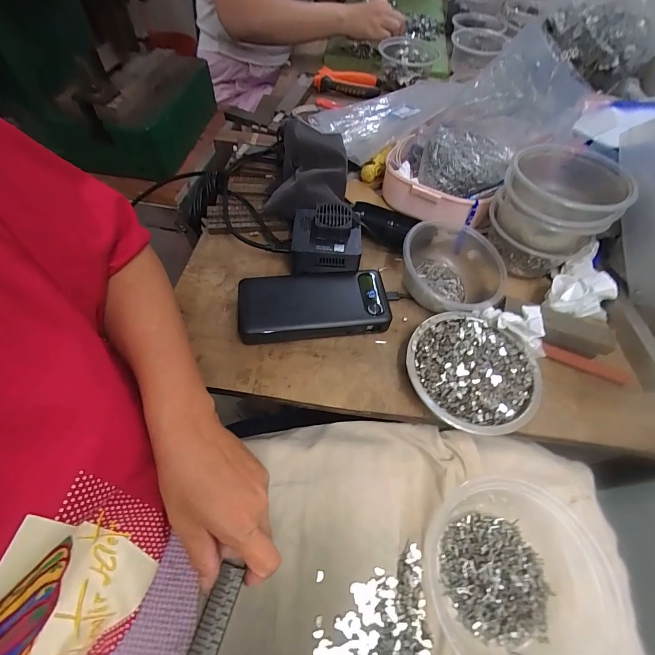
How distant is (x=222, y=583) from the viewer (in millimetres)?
261

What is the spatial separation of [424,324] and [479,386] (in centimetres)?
7.8

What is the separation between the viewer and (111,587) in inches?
9.67

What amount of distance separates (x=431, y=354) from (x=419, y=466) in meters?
0.11

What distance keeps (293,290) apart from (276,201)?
0.13m

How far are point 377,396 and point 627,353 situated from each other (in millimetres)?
282

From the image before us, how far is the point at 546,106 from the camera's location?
18.51 inches

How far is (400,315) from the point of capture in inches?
15.11

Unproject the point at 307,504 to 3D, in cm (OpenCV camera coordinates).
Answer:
(-1.8, 15.5, 30.3)

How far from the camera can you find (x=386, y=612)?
0.26 m

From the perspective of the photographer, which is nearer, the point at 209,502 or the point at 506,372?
the point at 209,502

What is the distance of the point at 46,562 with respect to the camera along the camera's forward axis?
0.20 meters

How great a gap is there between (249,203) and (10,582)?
40.7 centimetres

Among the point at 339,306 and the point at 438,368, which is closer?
the point at 438,368

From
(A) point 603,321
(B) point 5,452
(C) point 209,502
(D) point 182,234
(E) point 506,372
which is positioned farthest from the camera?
(D) point 182,234

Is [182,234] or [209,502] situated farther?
[182,234]

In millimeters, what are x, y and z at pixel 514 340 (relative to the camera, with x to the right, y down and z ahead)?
(188, 13, 346)

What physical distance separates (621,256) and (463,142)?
22.4 centimetres

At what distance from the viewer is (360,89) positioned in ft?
2.13

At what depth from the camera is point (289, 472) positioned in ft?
1.04

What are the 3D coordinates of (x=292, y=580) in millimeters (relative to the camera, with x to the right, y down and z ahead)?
(-28, 200, 272)

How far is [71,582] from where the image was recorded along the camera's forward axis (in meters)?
0.23

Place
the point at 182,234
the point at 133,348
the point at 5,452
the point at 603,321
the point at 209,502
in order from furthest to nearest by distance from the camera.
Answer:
the point at 182,234 > the point at 603,321 > the point at 133,348 > the point at 209,502 > the point at 5,452
